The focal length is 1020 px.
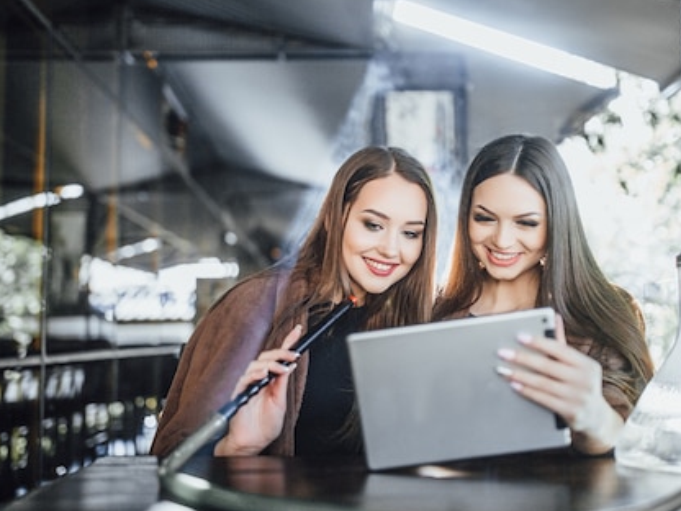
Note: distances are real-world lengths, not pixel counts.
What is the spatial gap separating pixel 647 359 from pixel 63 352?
2876mm

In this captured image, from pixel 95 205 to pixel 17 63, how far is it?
93 cm

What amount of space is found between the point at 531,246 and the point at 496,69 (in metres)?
0.64

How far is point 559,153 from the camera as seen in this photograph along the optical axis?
1839 millimetres

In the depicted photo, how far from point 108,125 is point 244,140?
4.10 ft

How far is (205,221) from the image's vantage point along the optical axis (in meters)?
4.01

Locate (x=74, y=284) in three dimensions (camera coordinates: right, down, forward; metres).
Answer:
(-1.09, 0.12, 4.26)

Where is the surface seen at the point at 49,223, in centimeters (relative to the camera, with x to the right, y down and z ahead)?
(-112, -12, 402)

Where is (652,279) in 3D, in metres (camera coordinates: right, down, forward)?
(0.57, 0.04, 1.83)

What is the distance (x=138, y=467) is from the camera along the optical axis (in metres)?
1.43

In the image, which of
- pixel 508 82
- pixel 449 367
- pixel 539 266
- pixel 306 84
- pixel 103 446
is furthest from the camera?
pixel 103 446

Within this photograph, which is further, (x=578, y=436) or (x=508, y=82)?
(x=508, y=82)

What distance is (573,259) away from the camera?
1774 millimetres

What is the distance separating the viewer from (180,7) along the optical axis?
11.3 ft

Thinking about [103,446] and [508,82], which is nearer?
[508,82]

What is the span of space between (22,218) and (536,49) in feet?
6.95

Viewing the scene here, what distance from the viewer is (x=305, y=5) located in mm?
3188

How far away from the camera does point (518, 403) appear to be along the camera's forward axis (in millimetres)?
1256

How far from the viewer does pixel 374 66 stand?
8.16ft

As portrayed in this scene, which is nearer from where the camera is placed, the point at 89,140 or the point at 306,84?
the point at 306,84

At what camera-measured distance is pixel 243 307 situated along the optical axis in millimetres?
1907

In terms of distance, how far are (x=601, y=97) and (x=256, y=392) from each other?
107 centimetres

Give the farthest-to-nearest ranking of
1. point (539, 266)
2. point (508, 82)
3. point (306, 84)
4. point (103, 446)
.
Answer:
1. point (103, 446)
2. point (306, 84)
3. point (508, 82)
4. point (539, 266)
